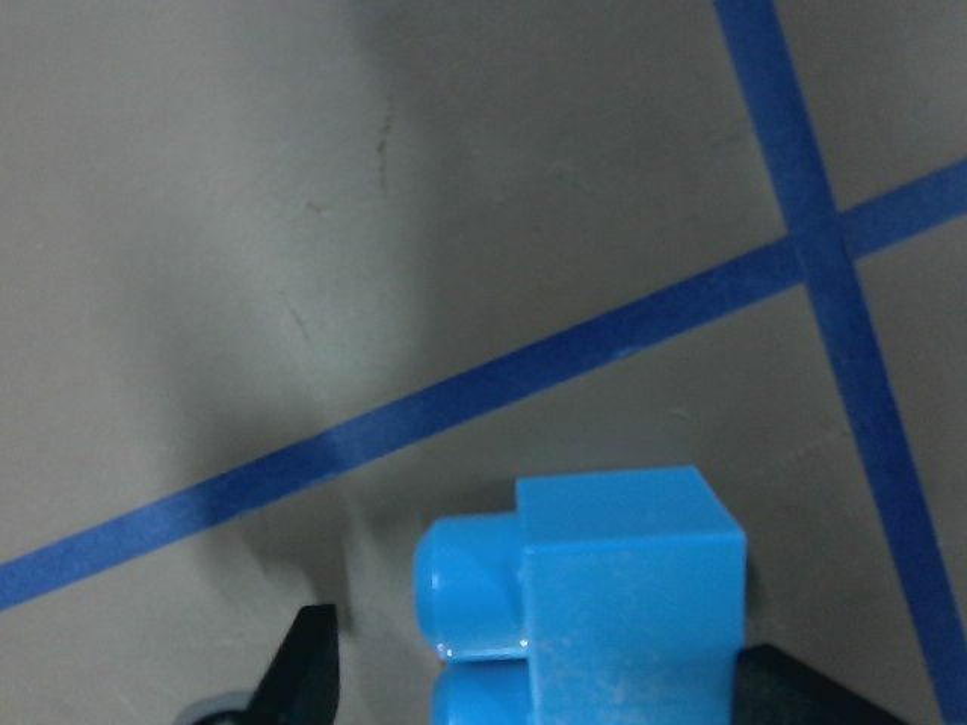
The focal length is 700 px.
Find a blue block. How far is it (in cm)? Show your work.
Pixel: (596, 600)
Endpoints: (416, 595), (742, 595)
Span in the image = 742 - 416 = 326 px
True span ≈ 5.8 cm
Depth = focal length × true span / span in the image = 700 × 5.8 / 326 = 12.5 cm
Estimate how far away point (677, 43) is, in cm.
12.9
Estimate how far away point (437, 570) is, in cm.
12.7
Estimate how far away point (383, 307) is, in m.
0.141
